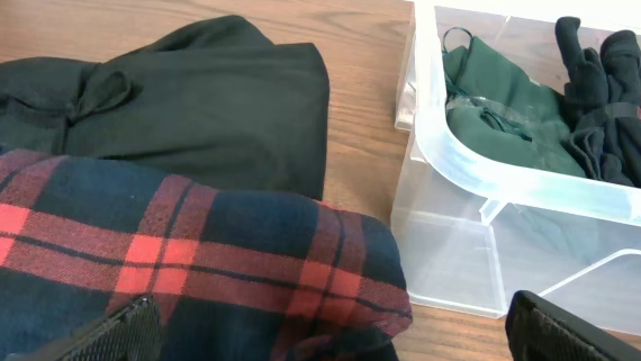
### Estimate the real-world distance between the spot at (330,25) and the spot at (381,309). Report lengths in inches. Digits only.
15.6

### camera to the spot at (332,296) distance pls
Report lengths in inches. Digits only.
6.7

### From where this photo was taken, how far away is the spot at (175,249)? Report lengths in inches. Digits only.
7.0

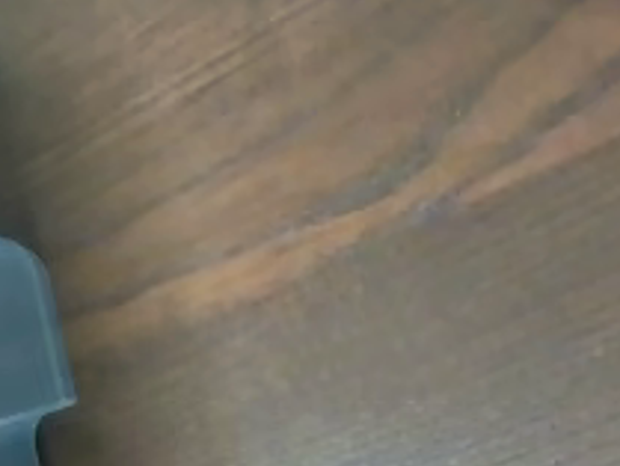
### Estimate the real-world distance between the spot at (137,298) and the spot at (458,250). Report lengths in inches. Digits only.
4.4

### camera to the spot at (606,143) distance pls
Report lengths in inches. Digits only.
12.3

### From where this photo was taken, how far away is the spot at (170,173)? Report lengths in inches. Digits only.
13.8

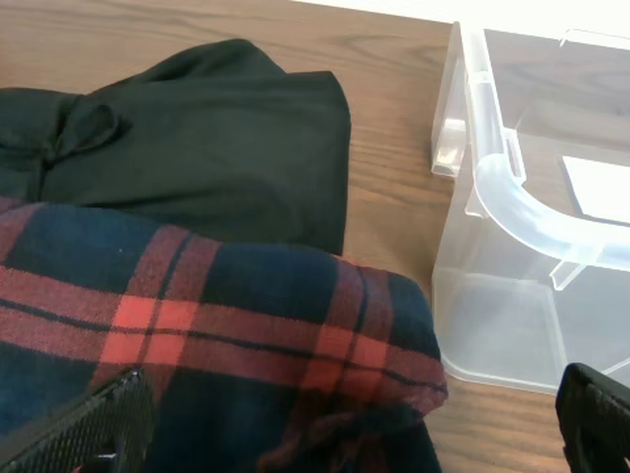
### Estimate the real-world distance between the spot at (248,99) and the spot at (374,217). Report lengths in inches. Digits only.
4.7

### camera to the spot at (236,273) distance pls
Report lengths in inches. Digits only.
7.1

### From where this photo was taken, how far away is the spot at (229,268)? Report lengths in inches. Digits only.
7.1

